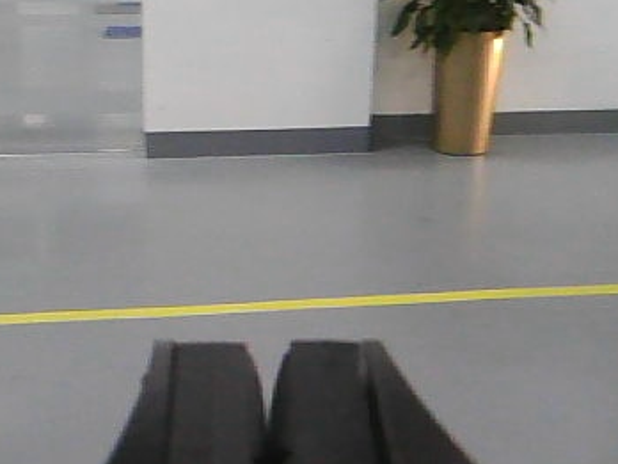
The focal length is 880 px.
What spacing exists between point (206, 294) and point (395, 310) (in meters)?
0.491

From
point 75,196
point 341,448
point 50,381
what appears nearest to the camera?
point 341,448

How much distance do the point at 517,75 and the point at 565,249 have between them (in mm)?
1403

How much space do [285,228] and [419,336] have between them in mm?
774

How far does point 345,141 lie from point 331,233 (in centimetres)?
93.4

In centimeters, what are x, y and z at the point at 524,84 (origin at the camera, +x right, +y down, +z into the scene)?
(95.5, -65.4, 387.5)

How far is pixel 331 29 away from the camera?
11.241 feet

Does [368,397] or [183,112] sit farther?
[183,112]

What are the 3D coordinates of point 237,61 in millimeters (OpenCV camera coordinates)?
(-279, -674, 3403)

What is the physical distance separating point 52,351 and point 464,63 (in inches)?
84.42

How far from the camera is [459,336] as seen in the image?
2.140 m

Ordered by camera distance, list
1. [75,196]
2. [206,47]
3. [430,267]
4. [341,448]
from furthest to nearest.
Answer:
[206,47]
[75,196]
[430,267]
[341,448]

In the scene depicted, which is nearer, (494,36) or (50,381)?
(50,381)

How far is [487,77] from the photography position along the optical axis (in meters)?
3.531

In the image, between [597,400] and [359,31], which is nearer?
[597,400]

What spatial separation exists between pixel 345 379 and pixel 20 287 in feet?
7.662

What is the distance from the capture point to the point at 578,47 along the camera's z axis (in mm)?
3859

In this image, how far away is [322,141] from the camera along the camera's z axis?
3574 mm

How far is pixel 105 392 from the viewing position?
1.851 metres

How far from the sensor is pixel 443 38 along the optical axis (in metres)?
3.420

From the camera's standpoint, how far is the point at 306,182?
10.566 feet

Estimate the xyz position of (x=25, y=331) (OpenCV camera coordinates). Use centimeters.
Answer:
(-67.2, 23.7, 208.1)

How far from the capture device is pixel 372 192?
3.136 m
